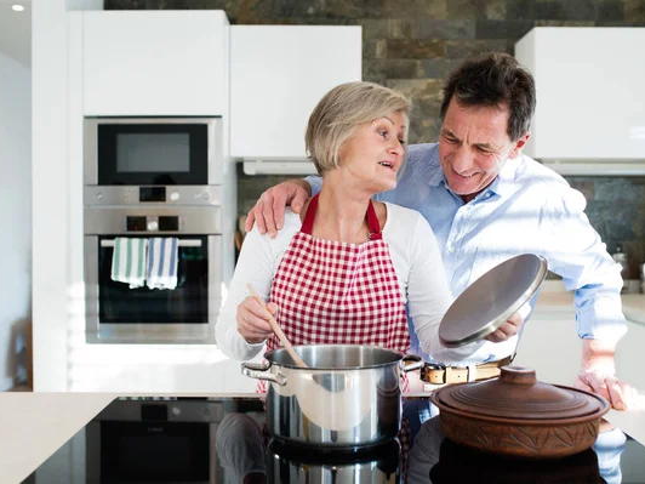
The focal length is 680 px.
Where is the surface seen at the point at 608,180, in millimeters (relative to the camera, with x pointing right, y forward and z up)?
(1594, 3830, 345)

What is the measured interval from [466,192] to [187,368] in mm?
1816

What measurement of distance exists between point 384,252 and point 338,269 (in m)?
0.11

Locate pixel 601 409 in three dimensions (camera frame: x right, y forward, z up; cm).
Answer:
(40, 98, -24)

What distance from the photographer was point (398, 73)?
3.78 meters

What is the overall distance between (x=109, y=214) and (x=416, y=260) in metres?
1.99

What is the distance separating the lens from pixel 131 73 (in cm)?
317

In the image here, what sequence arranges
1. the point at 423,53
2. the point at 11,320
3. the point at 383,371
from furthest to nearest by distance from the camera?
the point at 11,320, the point at 423,53, the point at 383,371

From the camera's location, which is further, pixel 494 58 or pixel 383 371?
pixel 494 58

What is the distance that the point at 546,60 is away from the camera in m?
3.31

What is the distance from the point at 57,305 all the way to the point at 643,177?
3155mm

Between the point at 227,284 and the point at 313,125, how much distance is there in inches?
73.0

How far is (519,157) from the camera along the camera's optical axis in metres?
2.08

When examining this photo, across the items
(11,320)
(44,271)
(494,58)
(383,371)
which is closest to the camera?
(383,371)

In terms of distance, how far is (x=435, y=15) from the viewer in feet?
12.4

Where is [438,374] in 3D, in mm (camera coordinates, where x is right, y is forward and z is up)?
(288, 1702, -328)

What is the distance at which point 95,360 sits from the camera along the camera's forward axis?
3194mm

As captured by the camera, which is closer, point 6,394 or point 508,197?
point 6,394

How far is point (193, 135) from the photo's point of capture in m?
3.19

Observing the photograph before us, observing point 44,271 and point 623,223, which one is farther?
point 623,223

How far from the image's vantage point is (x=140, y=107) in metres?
3.18

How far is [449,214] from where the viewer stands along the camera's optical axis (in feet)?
6.47

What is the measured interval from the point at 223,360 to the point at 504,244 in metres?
1.65
